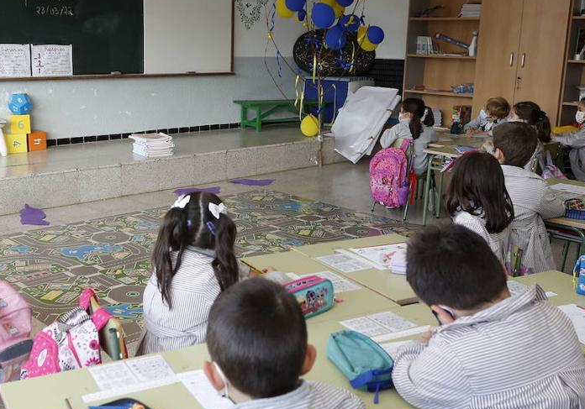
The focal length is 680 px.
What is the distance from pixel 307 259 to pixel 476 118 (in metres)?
4.41

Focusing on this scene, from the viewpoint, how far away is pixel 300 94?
8701 millimetres

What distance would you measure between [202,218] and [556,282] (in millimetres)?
1350

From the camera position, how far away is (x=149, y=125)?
7492mm

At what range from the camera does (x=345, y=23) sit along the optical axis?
7233mm

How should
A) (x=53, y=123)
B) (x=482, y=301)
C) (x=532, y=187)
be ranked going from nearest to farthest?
1. (x=482, y=301)
2. (x=532, y=187)
3. (x=53, y=123)

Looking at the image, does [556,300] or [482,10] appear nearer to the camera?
[556,300]

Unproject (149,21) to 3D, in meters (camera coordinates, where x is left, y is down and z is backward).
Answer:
(1.52, -1.95, -7.15)

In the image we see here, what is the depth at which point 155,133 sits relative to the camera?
285 inches

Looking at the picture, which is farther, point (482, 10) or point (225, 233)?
point (482, 10)

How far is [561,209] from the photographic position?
3.42 metres

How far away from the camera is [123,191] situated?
6133 millimetres

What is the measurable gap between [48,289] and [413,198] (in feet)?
10.8

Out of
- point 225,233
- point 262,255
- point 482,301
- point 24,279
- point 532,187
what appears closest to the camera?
point 482,301

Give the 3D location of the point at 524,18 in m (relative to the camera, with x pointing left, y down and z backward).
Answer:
(-2.35, -1.92, -7.35)

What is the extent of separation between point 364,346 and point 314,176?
18.2 ft

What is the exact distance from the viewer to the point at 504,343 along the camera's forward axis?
4.95ft

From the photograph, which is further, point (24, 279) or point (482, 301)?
point (24, 279)

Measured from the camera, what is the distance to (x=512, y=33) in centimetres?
747

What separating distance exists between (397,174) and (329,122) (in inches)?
128

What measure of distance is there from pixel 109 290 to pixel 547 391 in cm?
290

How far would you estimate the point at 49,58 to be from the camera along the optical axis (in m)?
6.41

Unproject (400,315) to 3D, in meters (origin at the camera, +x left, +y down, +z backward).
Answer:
(-0.34, 0.35, -2.20)
